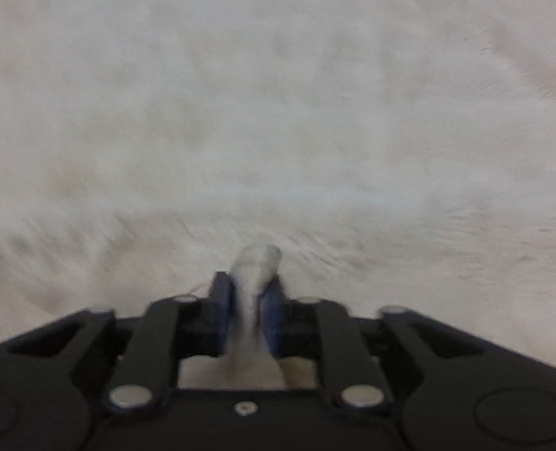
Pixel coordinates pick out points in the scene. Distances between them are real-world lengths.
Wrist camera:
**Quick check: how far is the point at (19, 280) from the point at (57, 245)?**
Approximately 35 millimetres.

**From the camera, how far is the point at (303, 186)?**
Approximately 238 millimetres.

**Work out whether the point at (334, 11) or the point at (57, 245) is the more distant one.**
The point at (334, 11).

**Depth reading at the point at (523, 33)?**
Approximately 313 millimetres.

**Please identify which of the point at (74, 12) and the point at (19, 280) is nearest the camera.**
The point at (19, 280).

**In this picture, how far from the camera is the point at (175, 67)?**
Approximately 311 millimetres.

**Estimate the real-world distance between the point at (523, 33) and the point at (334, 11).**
Approximately 203 millimetres.

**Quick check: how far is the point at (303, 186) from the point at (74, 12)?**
Approximately 397 millimetres.

